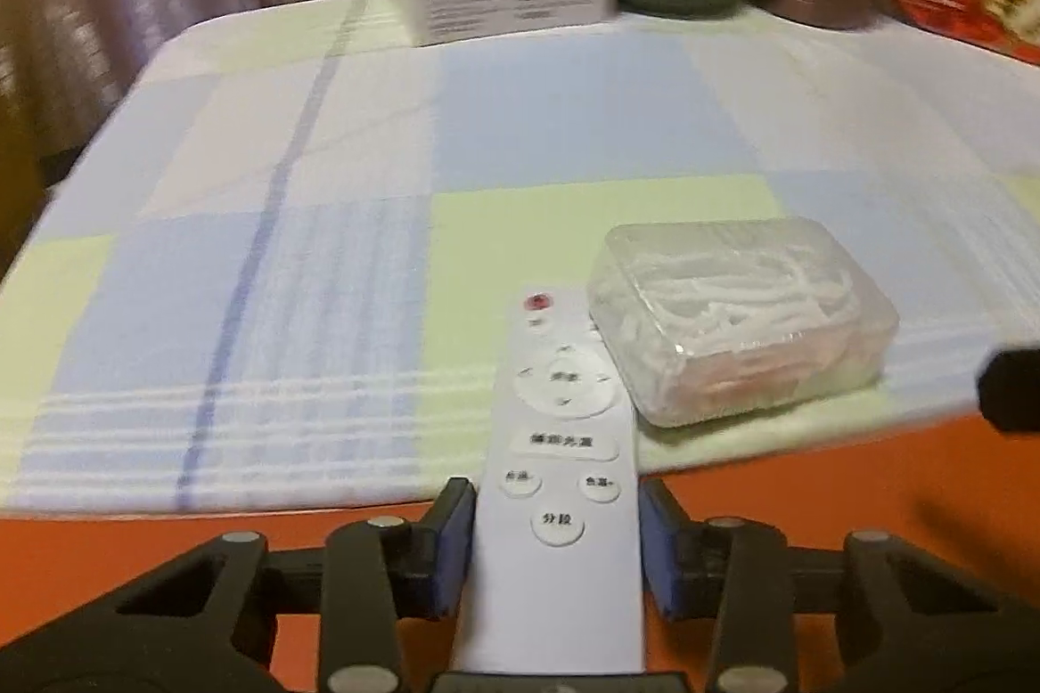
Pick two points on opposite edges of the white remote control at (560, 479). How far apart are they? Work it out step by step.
Actual size ≈ 3.8 cm
Opposite edges: (481, 479), (637, 479)
Apparent size = 637 - 481 = 156 px
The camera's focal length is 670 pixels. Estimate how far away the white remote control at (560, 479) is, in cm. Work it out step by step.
Distance = focal length * actual size / apparent size = 670 * 3.8 / 156 = 16.3 cm
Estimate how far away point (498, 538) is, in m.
0.146
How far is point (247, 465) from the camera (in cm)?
18.1
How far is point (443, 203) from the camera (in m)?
0.269
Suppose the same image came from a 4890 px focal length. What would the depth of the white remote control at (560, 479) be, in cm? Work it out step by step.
Distance = focal length * actual size / apparent size = 4890 * 3.8 / 156 = 119.1 cm
